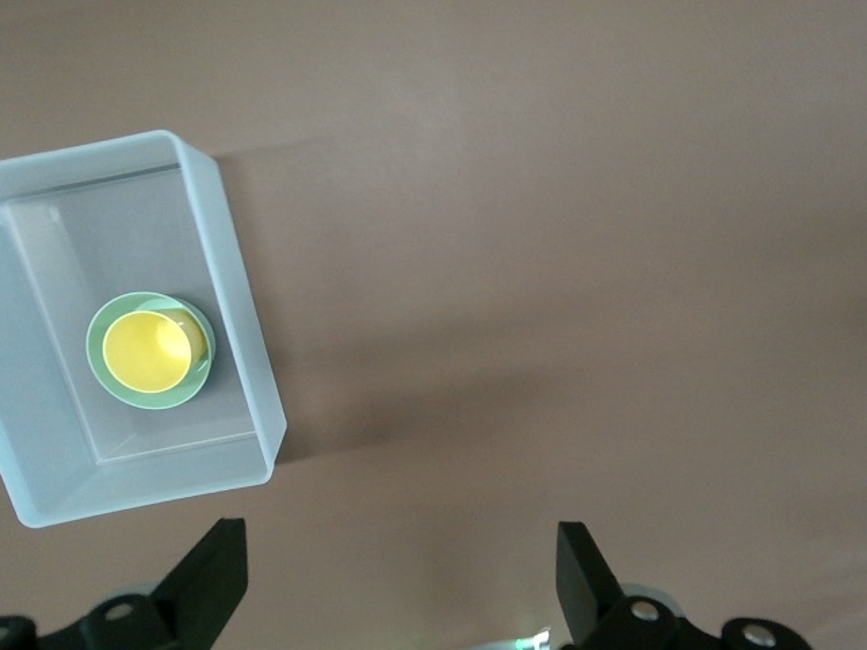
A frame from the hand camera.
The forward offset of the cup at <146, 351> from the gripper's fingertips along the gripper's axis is 33.7 cm.
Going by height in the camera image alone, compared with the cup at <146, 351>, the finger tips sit lower.
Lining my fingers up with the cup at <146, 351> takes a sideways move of 26.8 cm to the left.
